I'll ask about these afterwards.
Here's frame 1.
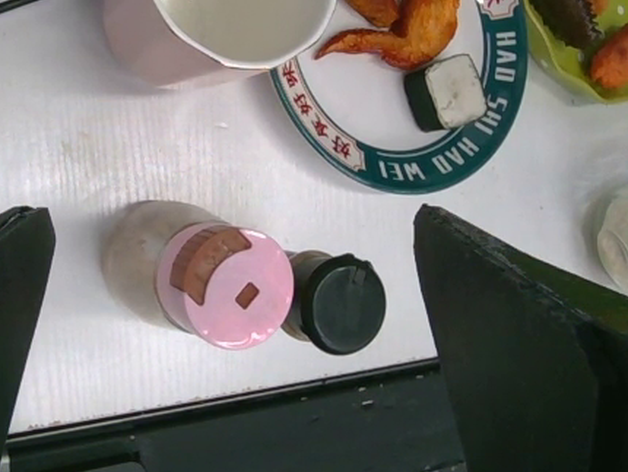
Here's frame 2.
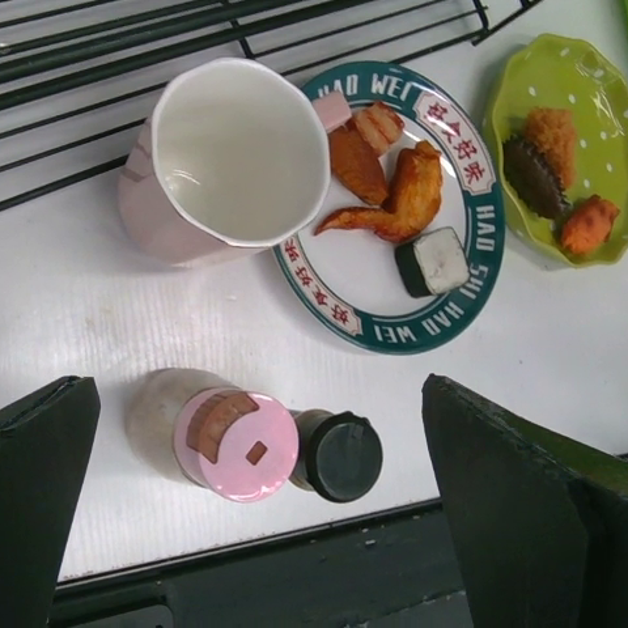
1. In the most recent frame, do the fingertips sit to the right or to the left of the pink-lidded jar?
right
